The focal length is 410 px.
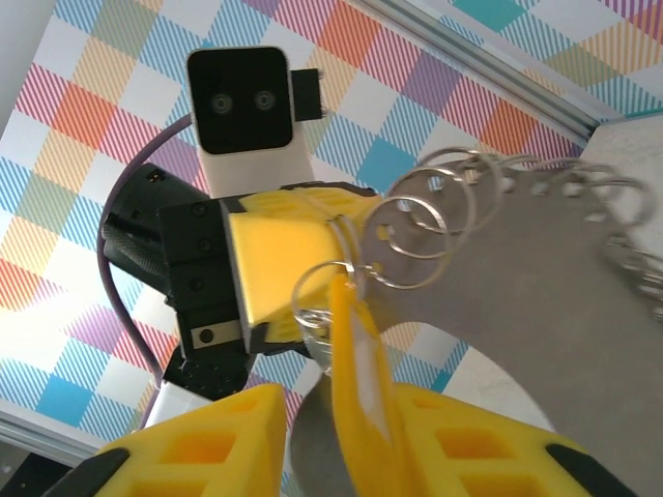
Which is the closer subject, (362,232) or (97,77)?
(362,232)

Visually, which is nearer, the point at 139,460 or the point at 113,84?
the point at 139,460

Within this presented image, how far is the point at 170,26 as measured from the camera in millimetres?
700

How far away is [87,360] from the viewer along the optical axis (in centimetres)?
78.6

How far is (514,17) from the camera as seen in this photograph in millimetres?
592

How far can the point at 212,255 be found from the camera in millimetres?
168

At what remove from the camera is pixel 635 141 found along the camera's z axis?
24.44 inches

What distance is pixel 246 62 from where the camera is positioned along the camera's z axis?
0.164 meters

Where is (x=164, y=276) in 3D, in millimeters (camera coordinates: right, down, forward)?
(-100, 17, 249)

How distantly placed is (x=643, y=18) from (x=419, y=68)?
33.9 centimetres

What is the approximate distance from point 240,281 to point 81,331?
80.6 centimetres

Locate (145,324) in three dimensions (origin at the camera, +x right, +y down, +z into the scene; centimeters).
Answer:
(-34.9, 14.4, 78.0)

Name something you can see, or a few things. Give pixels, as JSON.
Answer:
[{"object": "key", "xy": [352, 343]}]

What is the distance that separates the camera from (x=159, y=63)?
0.709 m

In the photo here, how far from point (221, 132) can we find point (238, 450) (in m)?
0.136

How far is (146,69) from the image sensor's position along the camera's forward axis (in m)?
0.709

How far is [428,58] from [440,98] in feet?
0.247

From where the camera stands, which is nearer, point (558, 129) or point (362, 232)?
point (362, 232)
